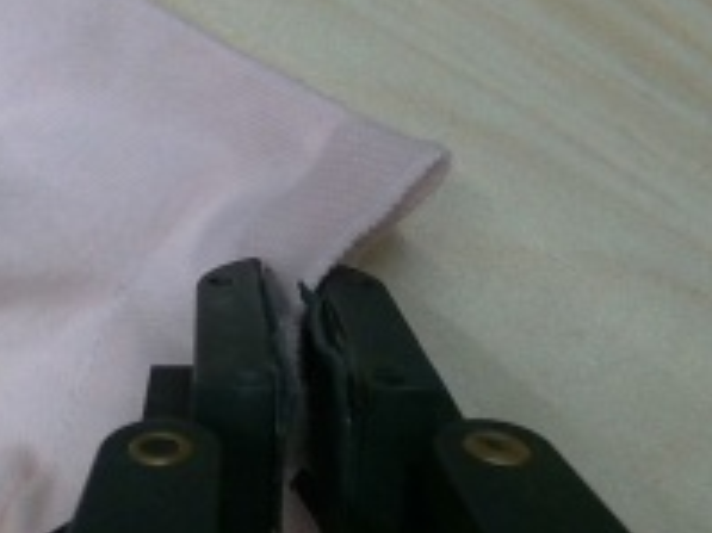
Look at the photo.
Q1. Between the spot at (606,484) and the spot at (431,395), what's closest to the camera?
A1. The spot at (431,395)

Q2. Of the spot at (574,491) and the spot at (563,380), which is a longer way from the camera?
A2. The spot at (563,380)

Q3. The spot at (409,520) is how far from the camera in meters? Round it.
A3. Approximately 0.08 m

Q4. Need depth of the spot at (187,363) from the camera. Use meters. Round it.
A4. Approximately 0.09 m

Q5. How far apart are the spot at (606,484) and the spot at (187,363) in real space, point to point in meters? Round it.
A5. Approximately 0.06 m

Q6. From where this photo was taken, how far away is the spot at (652,513) in meters? Round it.
A6. Approximately 0.11 m

Q7. Measure the straight-line distance from the spot at (652,513) to the spot at (563,380). Use meters. Round it.
A7. Approximately 0.02 m

